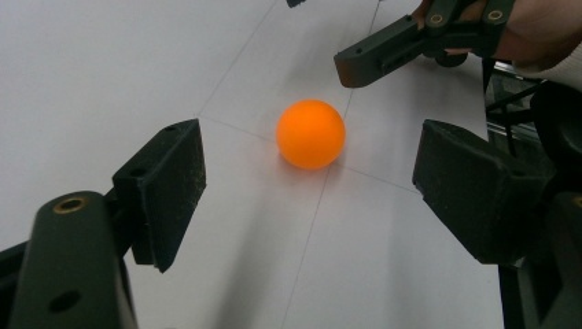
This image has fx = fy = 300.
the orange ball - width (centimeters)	3.8
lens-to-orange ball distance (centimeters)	15.8
